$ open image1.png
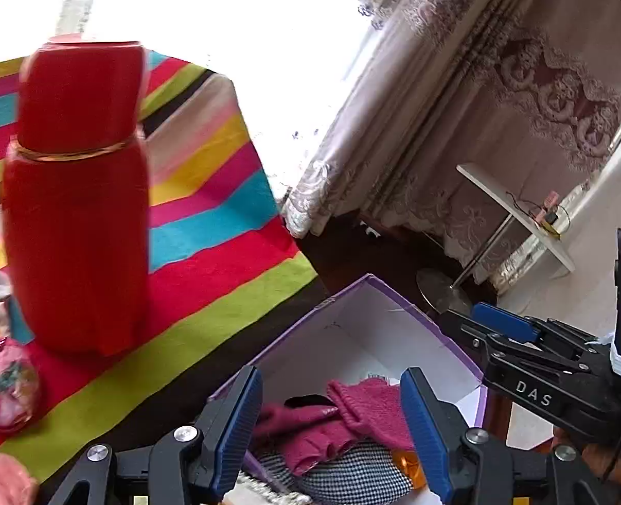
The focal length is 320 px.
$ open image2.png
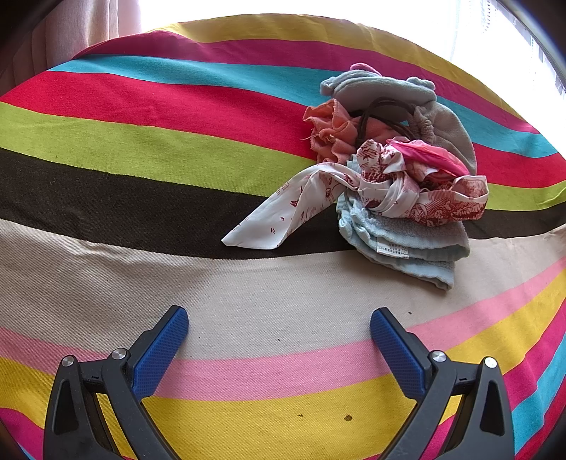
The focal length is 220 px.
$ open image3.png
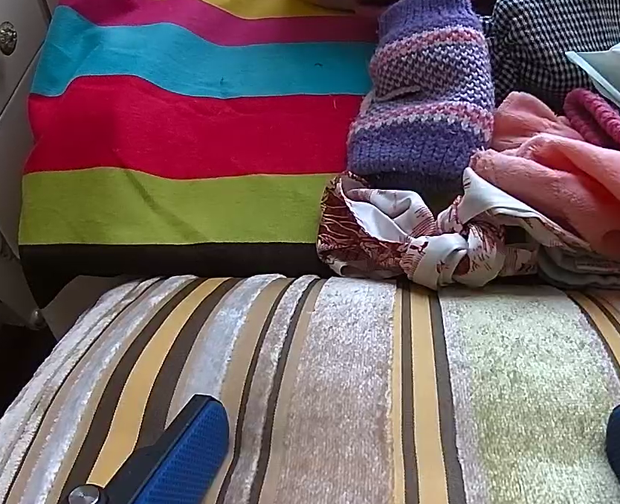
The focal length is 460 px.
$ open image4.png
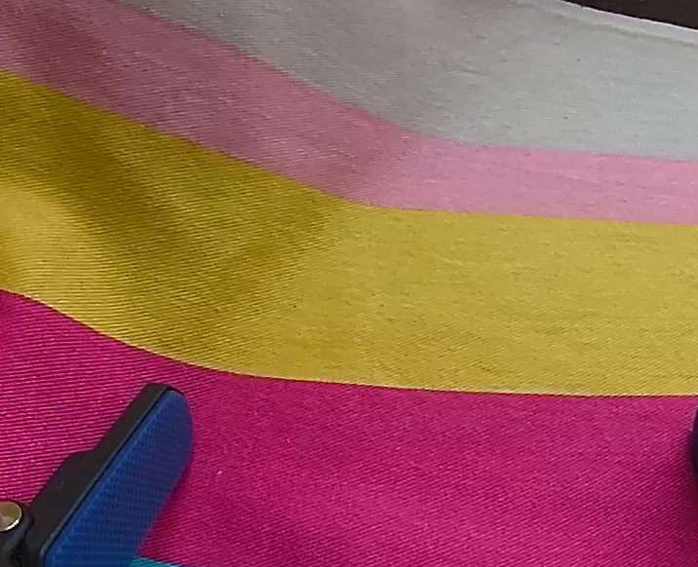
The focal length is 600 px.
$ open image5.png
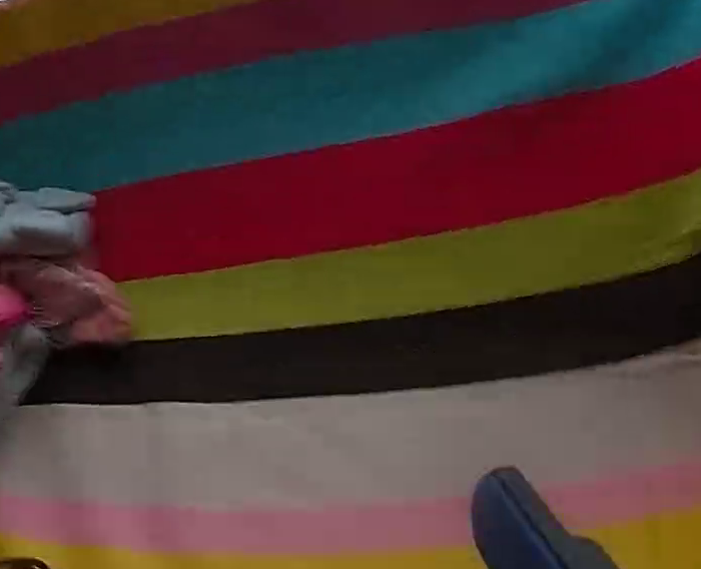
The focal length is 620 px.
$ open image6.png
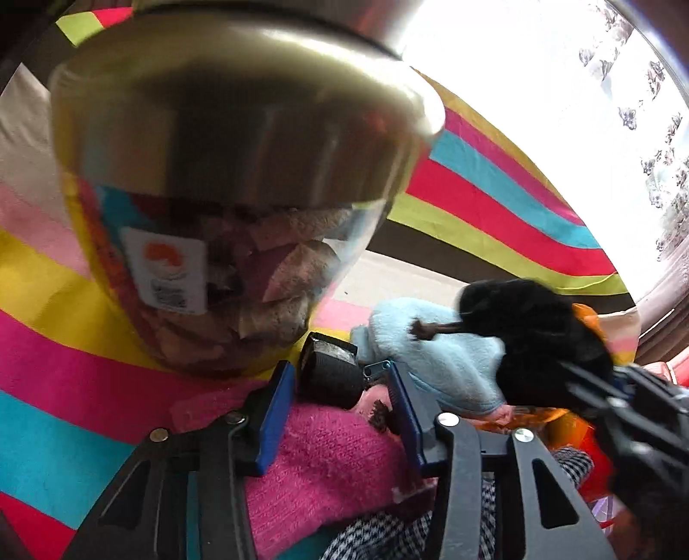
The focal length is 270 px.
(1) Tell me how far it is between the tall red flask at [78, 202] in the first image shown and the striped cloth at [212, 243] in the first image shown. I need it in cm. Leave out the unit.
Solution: 23.0
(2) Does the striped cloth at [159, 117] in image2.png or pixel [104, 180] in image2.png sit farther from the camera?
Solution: striped cloth at [159, 117] in image2.png
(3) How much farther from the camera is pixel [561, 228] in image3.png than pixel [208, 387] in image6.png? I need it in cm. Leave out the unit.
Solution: 3.2
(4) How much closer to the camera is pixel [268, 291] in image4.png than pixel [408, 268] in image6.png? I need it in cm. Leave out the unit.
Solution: 10.6
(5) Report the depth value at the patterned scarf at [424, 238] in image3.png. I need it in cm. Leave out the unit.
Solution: 16.7
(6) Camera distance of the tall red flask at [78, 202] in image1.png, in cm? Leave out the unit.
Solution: 14.5
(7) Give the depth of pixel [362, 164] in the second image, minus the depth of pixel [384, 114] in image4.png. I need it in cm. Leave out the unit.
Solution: -2.4
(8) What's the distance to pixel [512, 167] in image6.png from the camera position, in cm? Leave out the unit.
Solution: 32.3
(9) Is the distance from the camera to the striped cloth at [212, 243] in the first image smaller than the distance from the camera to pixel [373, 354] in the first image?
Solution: yes
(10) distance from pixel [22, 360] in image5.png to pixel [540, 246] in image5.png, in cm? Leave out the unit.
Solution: 26.9
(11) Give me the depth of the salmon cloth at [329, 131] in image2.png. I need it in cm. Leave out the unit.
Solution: 14.8
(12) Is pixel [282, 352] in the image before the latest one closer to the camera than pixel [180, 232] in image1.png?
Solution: yes
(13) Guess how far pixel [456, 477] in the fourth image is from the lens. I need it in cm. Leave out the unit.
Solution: 10.7
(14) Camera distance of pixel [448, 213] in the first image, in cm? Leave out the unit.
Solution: 184.0
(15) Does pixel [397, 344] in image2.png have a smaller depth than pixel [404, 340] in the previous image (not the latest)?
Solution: yes
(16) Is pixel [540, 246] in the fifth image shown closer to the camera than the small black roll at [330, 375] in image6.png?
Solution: no
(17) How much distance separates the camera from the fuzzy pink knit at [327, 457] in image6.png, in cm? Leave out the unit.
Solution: 8.3
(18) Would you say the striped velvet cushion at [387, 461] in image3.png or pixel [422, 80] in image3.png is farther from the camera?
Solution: pixel [422, 80] in image3.png
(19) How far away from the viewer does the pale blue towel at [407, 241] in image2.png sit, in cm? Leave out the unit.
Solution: 11.7
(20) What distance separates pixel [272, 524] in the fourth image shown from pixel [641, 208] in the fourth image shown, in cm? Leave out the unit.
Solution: 10.9
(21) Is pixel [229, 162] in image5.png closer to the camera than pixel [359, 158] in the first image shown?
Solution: yes
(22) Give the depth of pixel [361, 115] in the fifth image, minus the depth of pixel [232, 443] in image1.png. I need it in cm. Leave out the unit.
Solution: 24.0
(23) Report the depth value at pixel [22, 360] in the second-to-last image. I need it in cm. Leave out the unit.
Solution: 28.2
